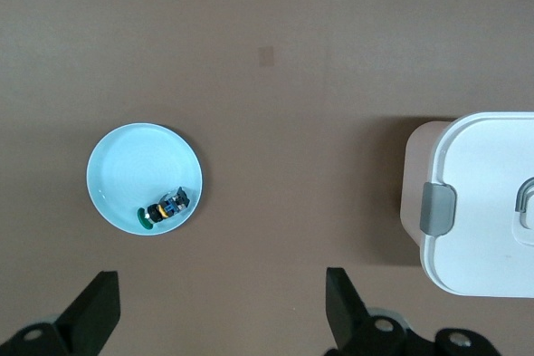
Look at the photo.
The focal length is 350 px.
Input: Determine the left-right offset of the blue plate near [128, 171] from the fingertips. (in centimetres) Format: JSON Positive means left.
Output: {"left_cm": 18}
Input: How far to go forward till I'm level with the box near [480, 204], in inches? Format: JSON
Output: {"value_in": 10}
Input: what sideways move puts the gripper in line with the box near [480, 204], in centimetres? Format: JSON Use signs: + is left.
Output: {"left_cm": -30}
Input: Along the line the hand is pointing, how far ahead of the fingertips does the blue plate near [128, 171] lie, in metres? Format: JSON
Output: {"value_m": 0.40}
